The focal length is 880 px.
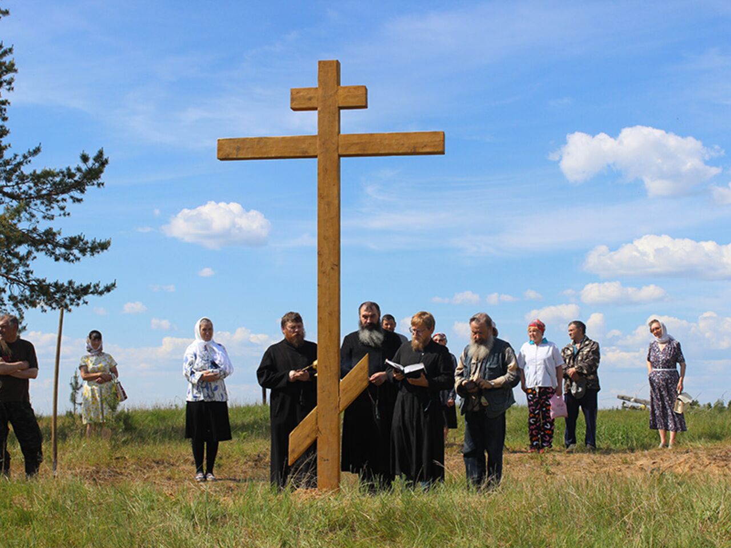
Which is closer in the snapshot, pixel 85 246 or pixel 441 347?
pixel 441 347

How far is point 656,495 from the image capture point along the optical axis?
6488 millimetres

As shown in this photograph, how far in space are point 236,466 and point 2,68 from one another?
1007 cm

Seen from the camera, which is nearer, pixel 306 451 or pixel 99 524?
pixel 99 524

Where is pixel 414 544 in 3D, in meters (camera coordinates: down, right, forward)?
(1.77, 0.32, 5.75)

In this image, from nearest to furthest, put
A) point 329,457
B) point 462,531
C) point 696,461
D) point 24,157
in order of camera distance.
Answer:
point 462,531 → point 329,457 → point 696,461 → point 24,157

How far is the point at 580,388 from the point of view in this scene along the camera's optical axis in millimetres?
13562

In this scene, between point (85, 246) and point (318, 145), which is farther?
point (85, 246)

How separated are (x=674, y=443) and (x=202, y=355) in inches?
307

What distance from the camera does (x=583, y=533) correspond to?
5711mm

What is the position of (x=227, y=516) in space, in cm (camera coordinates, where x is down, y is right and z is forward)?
(175, -100, 633)

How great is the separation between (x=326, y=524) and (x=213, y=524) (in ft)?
2.63

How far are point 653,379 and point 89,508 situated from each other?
964 cm

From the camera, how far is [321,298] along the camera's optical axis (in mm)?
7660

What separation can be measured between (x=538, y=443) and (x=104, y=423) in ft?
22.8

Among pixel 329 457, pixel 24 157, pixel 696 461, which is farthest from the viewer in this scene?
pixel 24 157

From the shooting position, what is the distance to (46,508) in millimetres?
6973

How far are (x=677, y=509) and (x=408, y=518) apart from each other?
6.40ft

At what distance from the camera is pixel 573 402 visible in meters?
13.7

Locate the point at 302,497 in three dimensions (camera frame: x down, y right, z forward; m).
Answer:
(1.77, -0.50, 6.95)

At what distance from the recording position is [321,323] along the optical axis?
766 centimetres

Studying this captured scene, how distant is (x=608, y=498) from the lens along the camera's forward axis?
255 inches

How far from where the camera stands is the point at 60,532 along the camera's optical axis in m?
6.39
